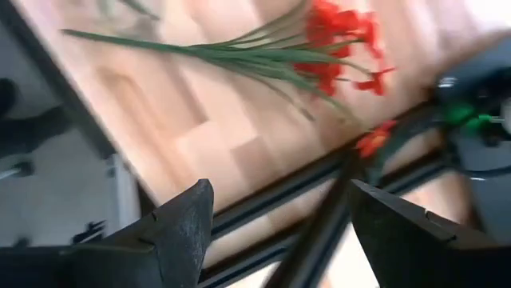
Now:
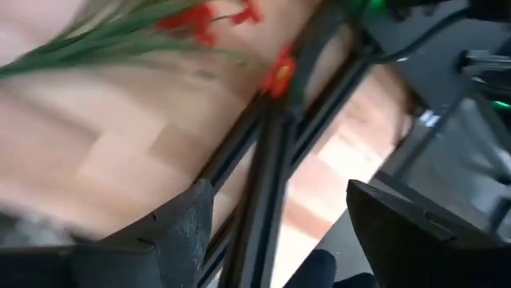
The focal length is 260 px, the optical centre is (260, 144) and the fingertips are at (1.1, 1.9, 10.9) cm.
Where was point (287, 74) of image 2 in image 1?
[380, 143]
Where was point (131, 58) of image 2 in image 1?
[260, 77]
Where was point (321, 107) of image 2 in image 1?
[390, 183]
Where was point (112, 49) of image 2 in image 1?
[253, 66]
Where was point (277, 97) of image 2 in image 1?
[364, 157]
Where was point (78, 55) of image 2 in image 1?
[227, 60]
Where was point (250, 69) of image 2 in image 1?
[345, 127]
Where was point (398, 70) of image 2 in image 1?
[469, 185]
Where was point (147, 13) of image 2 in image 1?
[293, 53]
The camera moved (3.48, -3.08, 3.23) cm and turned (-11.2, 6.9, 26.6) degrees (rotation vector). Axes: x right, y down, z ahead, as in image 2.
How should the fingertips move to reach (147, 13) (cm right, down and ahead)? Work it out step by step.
In image 1: (293, 53)
Lens distortion: small
Corrected for the turn = (293, 53) rotated by (11.2, -6.9, -26.6) degrees = (203, -6)
Parallax in x = 203 - 147 = 56 px
Pixels from centre = 203 - 260 = -57 px
Depth = (focal length × move right - pixels from centre × move ahead) / parallax = (260 × 3.48 - (-57) × 3.23) / 56 = (904.8 - (-184.11)) / 56 = 1088.91 / 56 = 19.4 cm
Right of the camera ≈ -8.6 cm
Down from the camera ≈ -9.9 cm
Offset = (right, down, depth) - fingertips = (-8.6, -9.9, 19.4) - (1.1, 1.9, 10.9) = (-9.7, -11.8, 8.5) cm
Between the fingers? no
